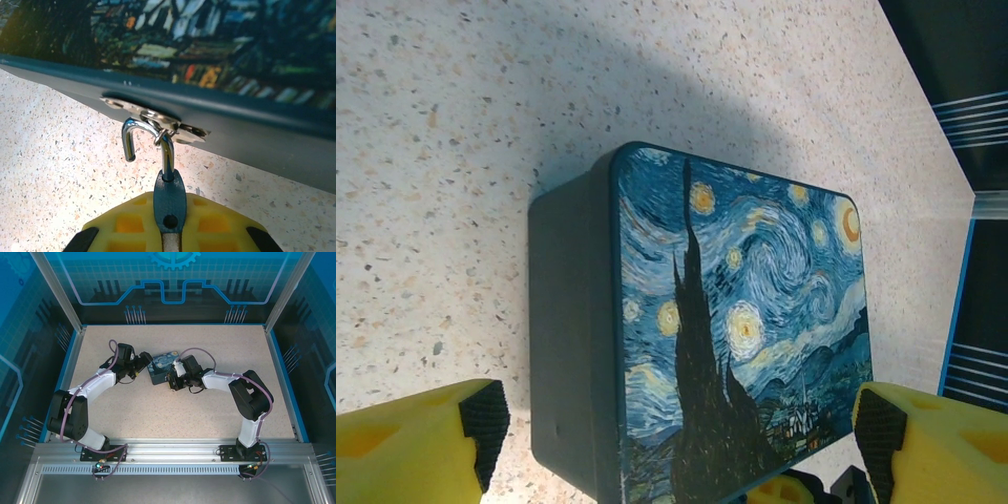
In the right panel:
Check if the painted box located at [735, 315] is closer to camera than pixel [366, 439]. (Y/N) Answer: N.
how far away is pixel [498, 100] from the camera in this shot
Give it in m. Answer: 0.176
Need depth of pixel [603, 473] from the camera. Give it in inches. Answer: 5.4
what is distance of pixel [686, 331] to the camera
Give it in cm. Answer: 15.1
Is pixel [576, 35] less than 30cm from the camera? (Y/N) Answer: Y.
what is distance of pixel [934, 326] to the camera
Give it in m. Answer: 0.600
